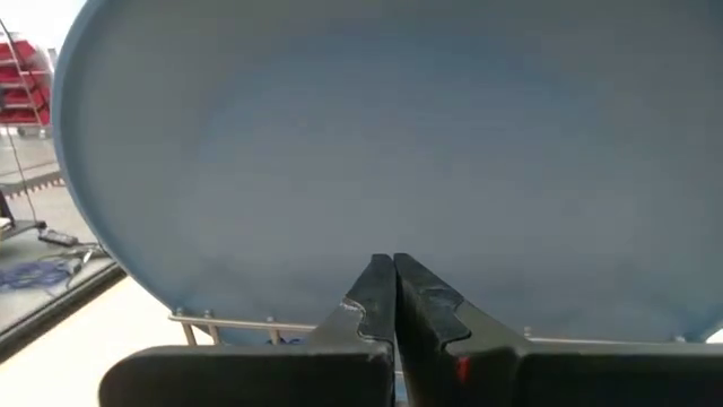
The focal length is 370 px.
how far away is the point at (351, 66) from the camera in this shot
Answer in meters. ~0.116 meters
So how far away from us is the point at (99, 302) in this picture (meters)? ~0.419 meters
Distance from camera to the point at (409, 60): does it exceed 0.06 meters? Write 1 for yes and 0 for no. 1
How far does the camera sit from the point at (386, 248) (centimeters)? ~15.5 centimeters
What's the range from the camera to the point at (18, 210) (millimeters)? ~2724 millimeters
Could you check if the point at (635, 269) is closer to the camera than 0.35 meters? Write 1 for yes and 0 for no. 1
